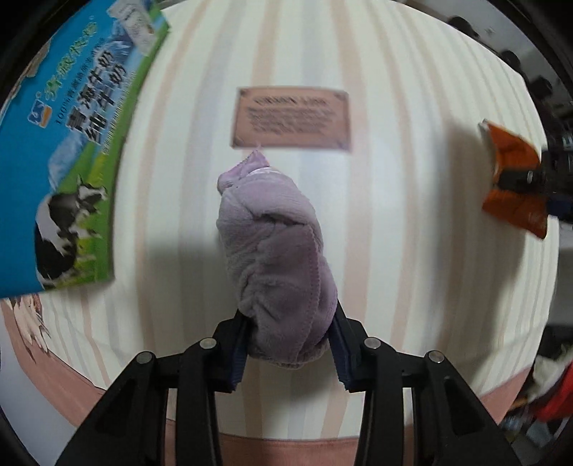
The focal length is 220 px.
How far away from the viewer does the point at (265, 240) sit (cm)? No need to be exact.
about 9cm
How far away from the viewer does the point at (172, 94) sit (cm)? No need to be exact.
about 10cm
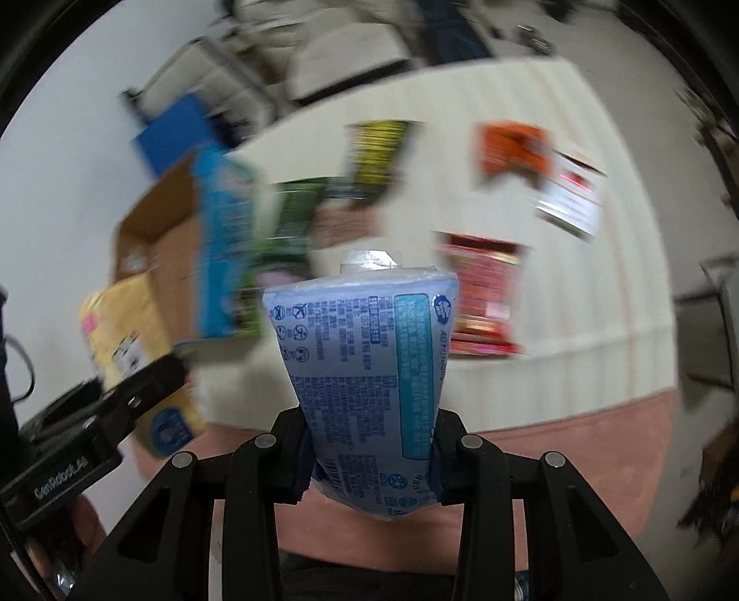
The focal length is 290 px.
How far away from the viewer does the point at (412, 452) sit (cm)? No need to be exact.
about 8cm
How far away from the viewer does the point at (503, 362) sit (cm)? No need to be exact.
about 23cm
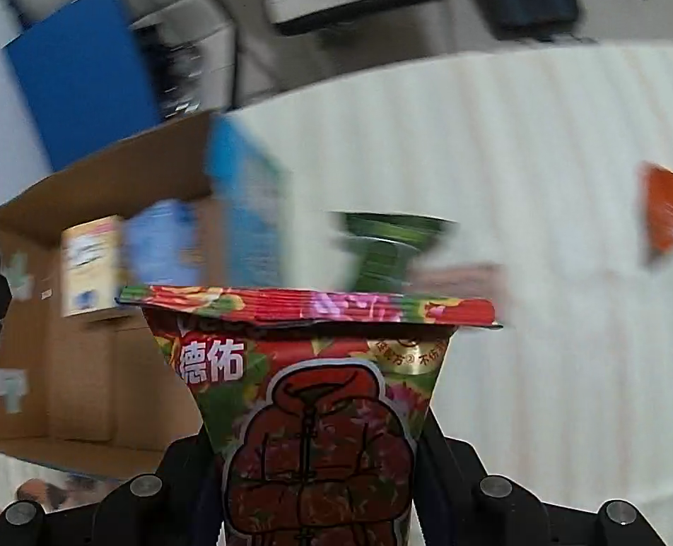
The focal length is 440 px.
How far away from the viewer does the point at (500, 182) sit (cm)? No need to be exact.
about 33cm
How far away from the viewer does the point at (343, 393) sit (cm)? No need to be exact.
about 9cm
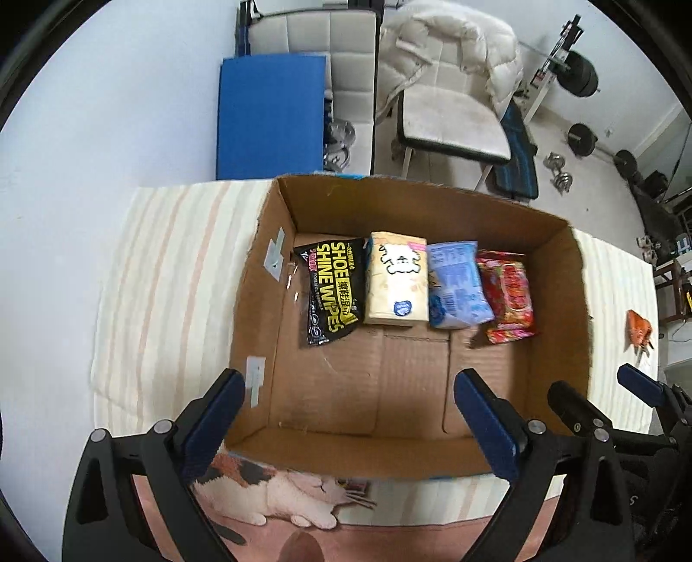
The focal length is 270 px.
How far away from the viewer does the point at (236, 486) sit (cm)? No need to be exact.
about 25cm
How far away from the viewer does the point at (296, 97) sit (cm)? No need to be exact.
about 56cm
